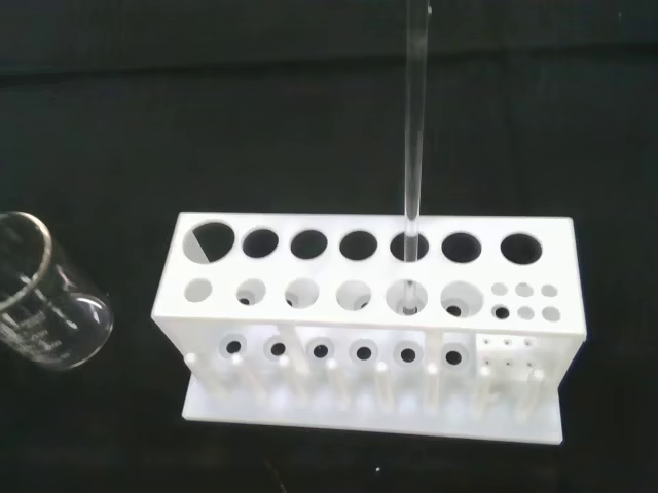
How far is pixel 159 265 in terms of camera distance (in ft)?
1.53

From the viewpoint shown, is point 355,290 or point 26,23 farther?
point 26,23

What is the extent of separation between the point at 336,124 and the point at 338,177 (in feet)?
0.18

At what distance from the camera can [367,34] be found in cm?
58.2

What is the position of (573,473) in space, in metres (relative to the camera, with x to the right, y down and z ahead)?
(0.137, 0.130, 0.361)

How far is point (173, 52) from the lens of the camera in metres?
0.59

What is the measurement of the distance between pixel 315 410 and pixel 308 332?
0.164ft

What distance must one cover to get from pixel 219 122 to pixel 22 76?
0.690 ft

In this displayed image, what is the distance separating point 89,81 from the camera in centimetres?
58.4

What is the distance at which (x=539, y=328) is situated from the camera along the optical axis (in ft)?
1.03

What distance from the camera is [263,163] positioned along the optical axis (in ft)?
1.68

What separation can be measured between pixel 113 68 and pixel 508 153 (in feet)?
1.21

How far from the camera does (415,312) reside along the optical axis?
33.9cm

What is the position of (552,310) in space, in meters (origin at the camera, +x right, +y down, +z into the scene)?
(0.111, 0.032, 0.319)

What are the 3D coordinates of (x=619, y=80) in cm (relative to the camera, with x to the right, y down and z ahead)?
(23.5, -13.7, 52.0)

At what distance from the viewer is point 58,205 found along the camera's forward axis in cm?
50.8

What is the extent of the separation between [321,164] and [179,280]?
0.19 metres

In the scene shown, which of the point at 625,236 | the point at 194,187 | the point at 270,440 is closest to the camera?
the point at 270,440

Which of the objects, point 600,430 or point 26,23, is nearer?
point 600,430

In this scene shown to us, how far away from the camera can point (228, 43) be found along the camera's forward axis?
0.59m

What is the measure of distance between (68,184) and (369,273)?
30.3cm

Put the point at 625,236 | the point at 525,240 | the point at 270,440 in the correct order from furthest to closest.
the point at 625,236, the point at 270,440, the point at 525,240

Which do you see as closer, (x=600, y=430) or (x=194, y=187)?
(x=600, y=430)
